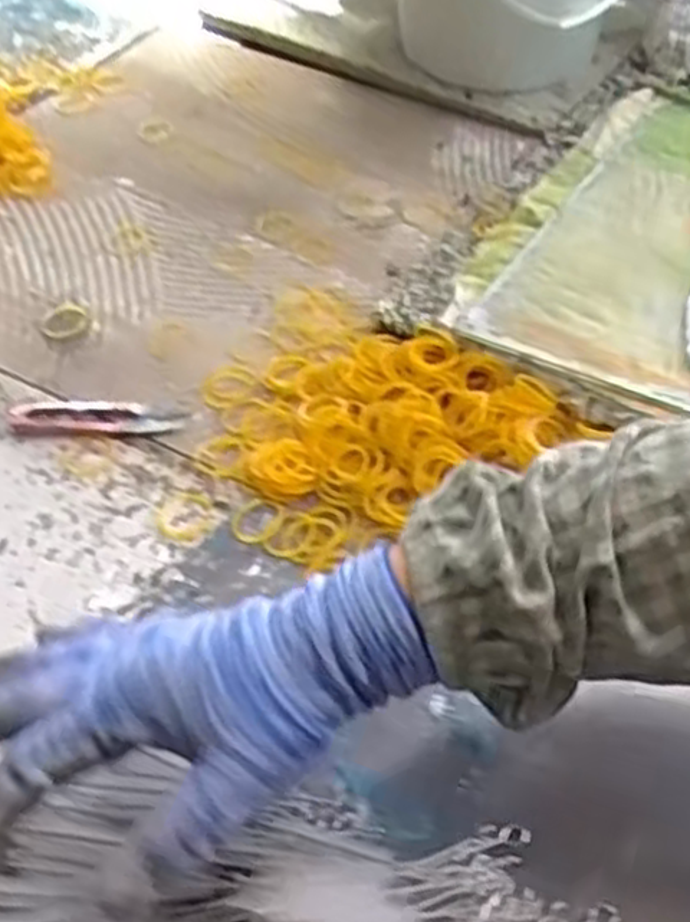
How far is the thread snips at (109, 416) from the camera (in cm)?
59.1
